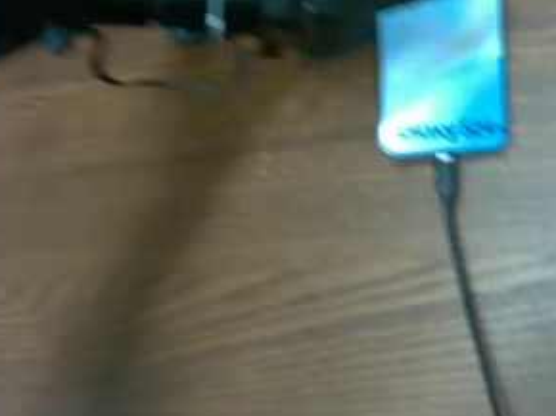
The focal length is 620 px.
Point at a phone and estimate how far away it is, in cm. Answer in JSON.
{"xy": [443, 79], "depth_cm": 38.0}
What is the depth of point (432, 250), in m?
0.389
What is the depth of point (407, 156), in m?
0.390
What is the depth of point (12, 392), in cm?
51.2
